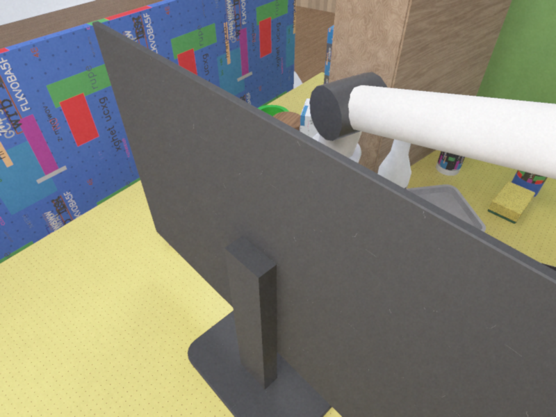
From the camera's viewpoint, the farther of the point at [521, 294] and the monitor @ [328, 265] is the monitor @ [328, 265].
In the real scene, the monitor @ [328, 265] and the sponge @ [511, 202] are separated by 68.2 cm, point to point.
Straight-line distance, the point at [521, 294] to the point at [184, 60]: 102.9 cm.
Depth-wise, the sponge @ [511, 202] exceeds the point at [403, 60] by 12.7 cm.
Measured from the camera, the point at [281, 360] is 61.1 cm away.
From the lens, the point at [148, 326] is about 66.4 cm away.
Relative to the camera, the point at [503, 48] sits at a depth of 106.9 cm.
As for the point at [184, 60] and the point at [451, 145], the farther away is the point at [184, 60].
